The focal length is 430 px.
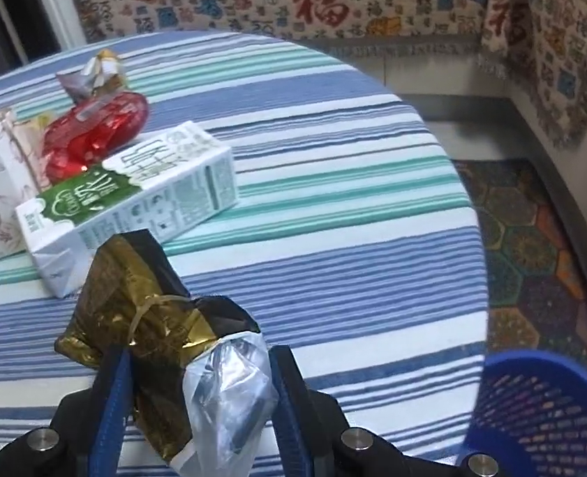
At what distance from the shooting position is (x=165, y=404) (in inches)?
3.82

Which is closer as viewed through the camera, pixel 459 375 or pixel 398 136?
pixel 459 375

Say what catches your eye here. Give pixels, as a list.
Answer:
- blue plastic mesh basket [548, 449]

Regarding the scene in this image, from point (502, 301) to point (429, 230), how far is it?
0.594m

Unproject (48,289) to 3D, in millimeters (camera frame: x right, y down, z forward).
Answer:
(-132, 28, 207)

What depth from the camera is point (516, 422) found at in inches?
17.68

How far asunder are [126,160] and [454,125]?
3.388 feet

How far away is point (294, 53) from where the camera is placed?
397 millimetres

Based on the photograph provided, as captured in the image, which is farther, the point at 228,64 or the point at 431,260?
the point at 228,64

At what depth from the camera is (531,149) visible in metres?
0.963

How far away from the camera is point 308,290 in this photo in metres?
0.203

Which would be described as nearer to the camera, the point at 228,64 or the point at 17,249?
the point at 17,249

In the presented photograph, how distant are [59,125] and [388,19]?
0.804 m

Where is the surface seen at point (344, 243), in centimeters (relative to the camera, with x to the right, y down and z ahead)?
(2.7, 0.2, 22.3)

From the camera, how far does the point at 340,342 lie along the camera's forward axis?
183mm

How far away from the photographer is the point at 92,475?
63mm

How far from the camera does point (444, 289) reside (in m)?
0.201

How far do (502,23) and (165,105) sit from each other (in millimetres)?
780
